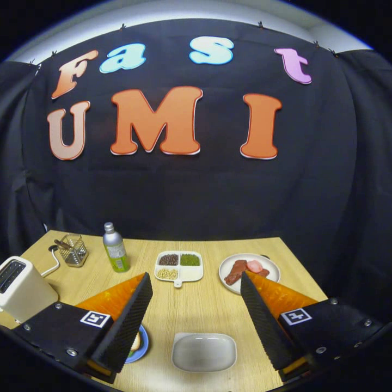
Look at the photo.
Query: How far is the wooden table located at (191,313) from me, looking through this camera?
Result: 360 millimetres
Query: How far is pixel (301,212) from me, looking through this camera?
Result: 714 millimetres
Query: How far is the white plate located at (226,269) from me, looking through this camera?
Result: 523 millimetres
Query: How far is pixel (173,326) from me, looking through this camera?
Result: 311 millimetres
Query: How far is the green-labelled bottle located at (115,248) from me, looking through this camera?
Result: 464 millimetres
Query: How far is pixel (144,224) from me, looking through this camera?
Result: 768 millimetres
